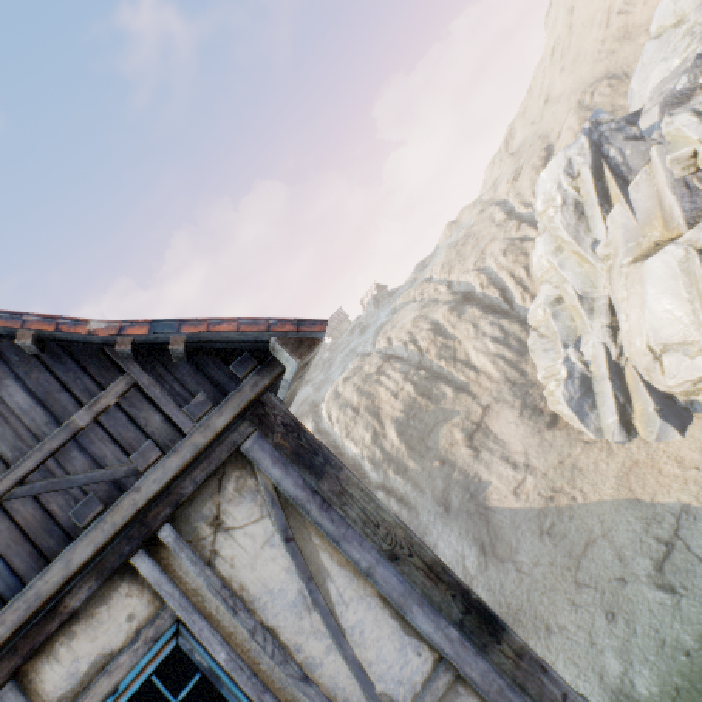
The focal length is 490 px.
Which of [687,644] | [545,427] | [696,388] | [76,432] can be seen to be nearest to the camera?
[76,432]

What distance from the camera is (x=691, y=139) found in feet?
69.2

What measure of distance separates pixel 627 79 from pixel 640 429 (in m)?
30.7

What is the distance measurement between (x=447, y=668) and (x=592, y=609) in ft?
62.7

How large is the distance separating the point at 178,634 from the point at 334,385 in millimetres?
46033

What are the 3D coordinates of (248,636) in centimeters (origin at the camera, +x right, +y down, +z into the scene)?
(-62, 166, 300)

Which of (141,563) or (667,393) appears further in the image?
(667,393)

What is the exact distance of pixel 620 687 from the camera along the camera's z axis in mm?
16420

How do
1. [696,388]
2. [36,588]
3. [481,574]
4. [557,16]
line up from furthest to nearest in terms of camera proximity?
[557,16] > [481,574] > [696,388] > [36,588]

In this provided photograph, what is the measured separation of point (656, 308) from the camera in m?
22.8

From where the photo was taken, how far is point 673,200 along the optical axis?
22.5 meters

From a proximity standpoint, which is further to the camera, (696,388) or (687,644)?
(696,388)

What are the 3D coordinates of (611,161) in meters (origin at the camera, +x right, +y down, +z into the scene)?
(13.21, -9.79, 25.72)

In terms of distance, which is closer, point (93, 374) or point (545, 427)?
point (93, 374)

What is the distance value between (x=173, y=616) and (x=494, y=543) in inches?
950

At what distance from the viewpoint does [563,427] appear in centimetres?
2651

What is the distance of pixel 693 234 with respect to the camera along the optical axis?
21461 mm

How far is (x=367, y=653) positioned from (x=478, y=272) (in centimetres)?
4130

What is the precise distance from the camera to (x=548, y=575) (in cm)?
2141

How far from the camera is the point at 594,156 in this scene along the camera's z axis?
26.4 metres

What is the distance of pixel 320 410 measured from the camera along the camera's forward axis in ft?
169

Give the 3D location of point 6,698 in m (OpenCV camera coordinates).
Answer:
(-1.82, 1.81, 2.61)

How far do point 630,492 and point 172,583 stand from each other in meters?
22.4
